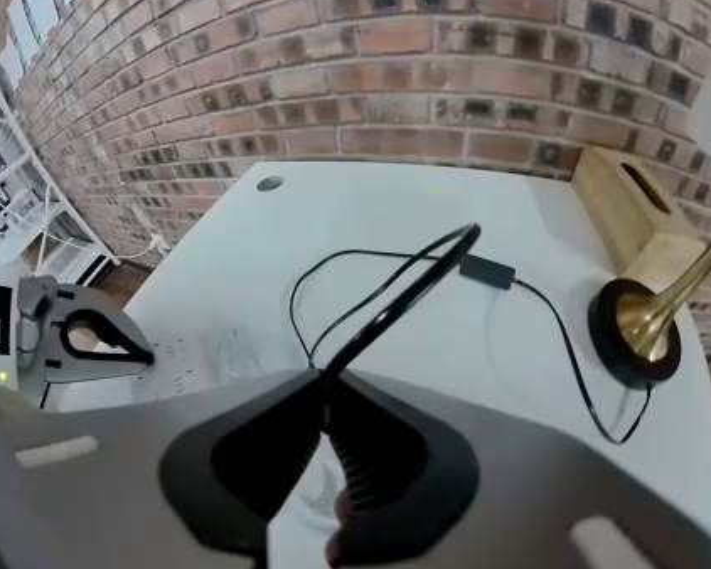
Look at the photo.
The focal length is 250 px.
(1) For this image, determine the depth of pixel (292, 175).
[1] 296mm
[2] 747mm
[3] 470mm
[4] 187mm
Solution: 3
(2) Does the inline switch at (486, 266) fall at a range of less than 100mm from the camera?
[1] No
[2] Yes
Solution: 1
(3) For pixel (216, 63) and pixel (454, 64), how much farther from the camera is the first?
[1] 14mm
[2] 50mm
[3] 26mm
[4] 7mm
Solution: 2
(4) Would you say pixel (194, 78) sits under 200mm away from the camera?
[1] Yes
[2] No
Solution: 2
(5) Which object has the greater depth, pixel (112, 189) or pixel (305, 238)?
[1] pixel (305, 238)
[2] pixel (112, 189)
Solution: 2
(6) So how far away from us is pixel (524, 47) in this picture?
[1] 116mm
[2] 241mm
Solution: 2
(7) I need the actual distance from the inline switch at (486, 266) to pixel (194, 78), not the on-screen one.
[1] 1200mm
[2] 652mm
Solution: 2
